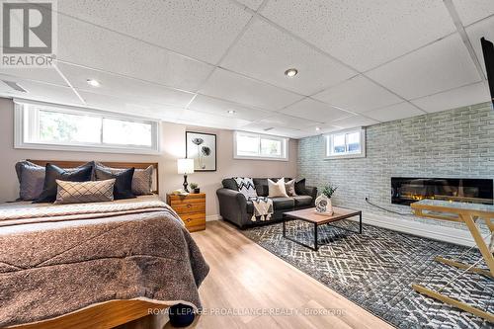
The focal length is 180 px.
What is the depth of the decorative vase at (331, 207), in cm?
283.0
